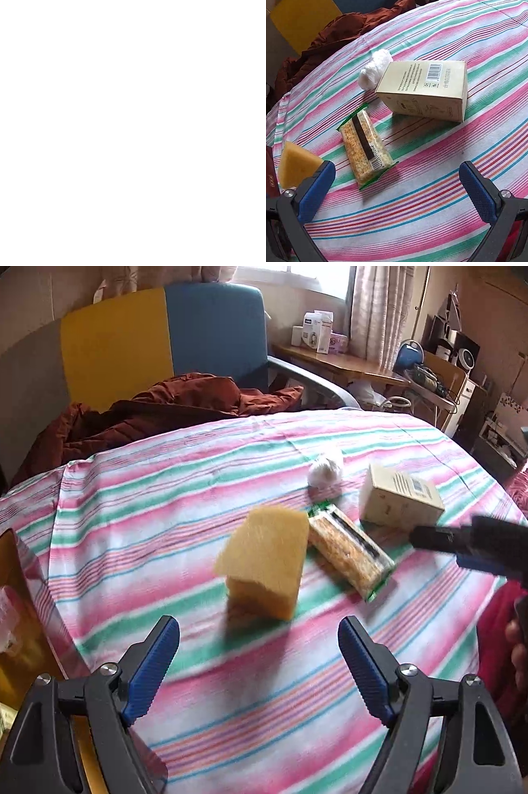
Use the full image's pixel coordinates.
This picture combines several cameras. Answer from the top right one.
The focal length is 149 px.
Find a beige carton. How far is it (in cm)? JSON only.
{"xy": [425, 90], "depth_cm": 14.1}
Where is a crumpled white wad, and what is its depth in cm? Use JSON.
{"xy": [376, 68], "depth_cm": 21.3}
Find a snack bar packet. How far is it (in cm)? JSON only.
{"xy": [365, 144], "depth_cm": 17.4}
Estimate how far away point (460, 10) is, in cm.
25.6
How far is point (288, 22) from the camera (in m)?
0.56
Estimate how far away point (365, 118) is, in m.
0.20
